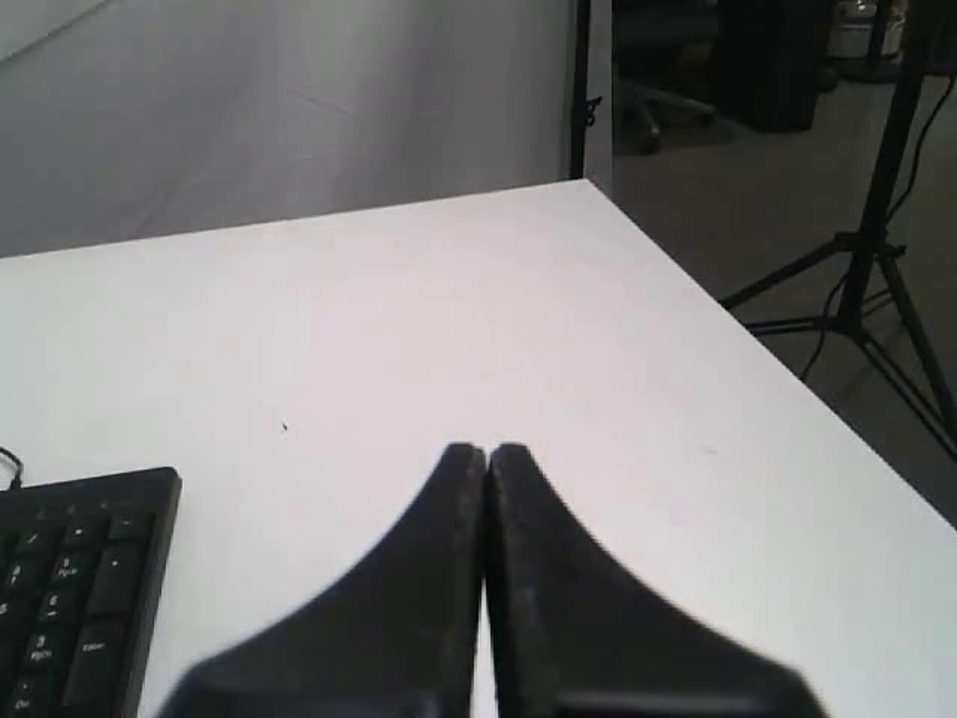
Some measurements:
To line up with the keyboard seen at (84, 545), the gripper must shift left.
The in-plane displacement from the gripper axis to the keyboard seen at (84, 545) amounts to 175 mm to the left and 133 mm down.
